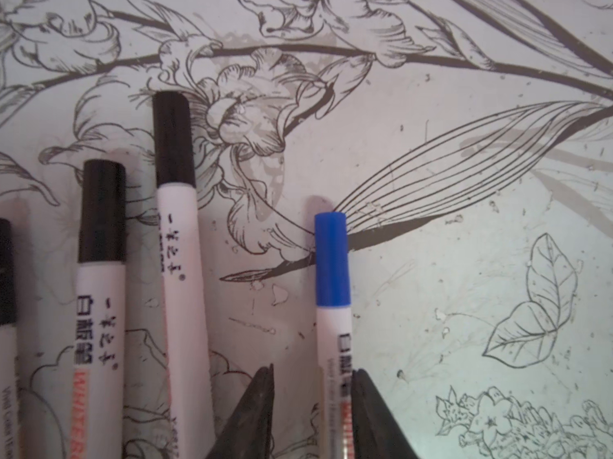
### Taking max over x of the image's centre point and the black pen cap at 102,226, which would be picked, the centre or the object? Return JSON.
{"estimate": "the centre"}

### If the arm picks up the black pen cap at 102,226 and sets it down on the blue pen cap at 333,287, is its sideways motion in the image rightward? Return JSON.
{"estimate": "yes"}

